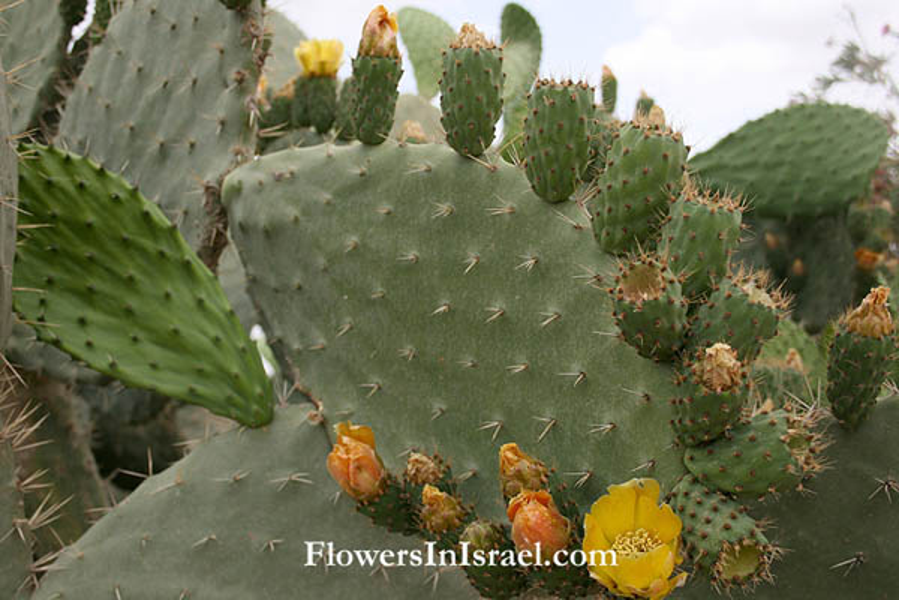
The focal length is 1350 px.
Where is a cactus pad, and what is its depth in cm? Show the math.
Position in the image: (128, 291)
Edge pixels: (20, 180), (259, 423)
Apparent span = √((259 - 20)² + (423 - 180)²) = 341 px
True span ≈ 22.8 cm
Distance from the camera = focal length × true span / apparent span = 1350 × 22.8 / 341 = 90.3 cm
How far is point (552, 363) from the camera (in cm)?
75.4
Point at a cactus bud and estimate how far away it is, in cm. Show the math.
Position in the image: (357, 462)
Edge pixels: (345, 422), (367, 500)
Apparent span = √((367 - 345)² + (500 - 422)²) = 81 px
True span ≈ 4.8 cm
Distance from the camera = focal length × true span / apparent span = 1350 × 4.8 / 81 = 80.0 cm
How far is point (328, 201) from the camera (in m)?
0.88
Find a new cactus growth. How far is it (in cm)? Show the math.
Position in the image: (860, 359)
Edge pixels: (844, 426), (878, 288)
Apparent span = √((878 - 844)² + (426 - 288)²) = 142 px
True span ≈ 7.6 cm
Distance from the camera = focal length × true span / apparent span = 1350 × 7.6 / 142 = 72.3 cm
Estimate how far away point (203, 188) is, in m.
0.99
